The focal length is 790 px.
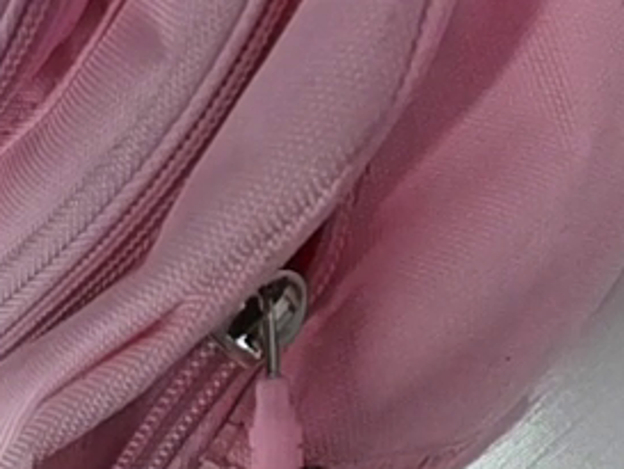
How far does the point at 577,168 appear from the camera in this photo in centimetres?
10.2

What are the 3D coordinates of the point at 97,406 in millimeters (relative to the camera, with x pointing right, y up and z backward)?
(-26, -21, -93)

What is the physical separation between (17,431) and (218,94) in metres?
0.050

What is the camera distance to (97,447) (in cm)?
9.8

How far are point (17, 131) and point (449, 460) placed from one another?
78 mm

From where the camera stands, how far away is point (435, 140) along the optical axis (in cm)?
10.0

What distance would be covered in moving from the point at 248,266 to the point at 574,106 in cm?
4.8

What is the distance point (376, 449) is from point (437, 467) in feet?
0.045

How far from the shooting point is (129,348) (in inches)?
3.58

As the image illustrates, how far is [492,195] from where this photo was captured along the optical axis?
101 millimetres

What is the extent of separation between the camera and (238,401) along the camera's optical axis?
3.81 inches

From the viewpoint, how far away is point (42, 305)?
10.0 cm

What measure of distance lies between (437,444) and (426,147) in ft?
0.142

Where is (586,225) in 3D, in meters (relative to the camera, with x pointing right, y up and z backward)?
(0.038, 0.001, -0.105)

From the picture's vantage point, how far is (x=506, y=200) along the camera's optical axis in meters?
0.101

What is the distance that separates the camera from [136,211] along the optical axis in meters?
0.093

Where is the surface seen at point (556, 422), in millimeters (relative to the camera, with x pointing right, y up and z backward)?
(44, -35, -137)

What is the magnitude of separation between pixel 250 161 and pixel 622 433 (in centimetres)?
9.0
